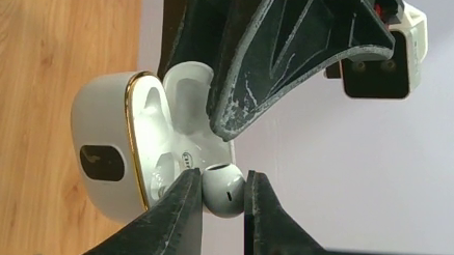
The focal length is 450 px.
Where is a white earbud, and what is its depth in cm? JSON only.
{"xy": [221, 175], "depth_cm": 14.1}
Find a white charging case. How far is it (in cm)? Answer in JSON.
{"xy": [145, 138], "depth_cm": 14.1}
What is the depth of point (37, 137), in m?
0.486
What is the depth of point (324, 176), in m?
0.655
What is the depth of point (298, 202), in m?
0.651
